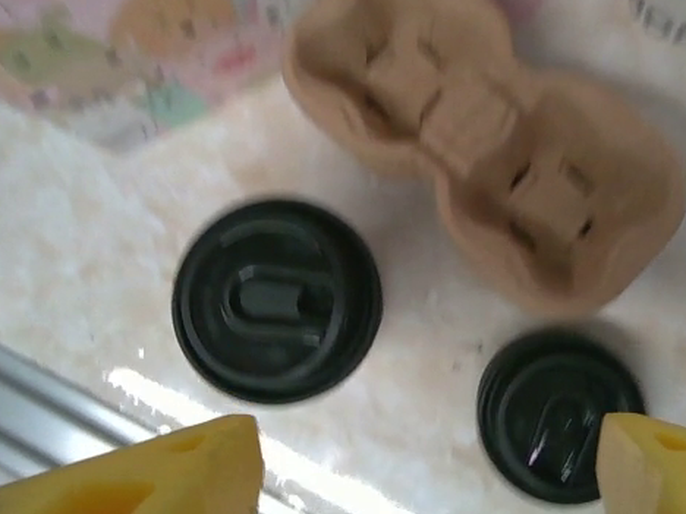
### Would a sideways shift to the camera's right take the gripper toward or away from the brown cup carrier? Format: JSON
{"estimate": "toward"}

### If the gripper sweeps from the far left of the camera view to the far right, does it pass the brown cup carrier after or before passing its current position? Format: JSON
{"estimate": "after"}

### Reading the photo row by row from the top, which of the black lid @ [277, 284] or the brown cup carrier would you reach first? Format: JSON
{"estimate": "the brown cup carrier"}

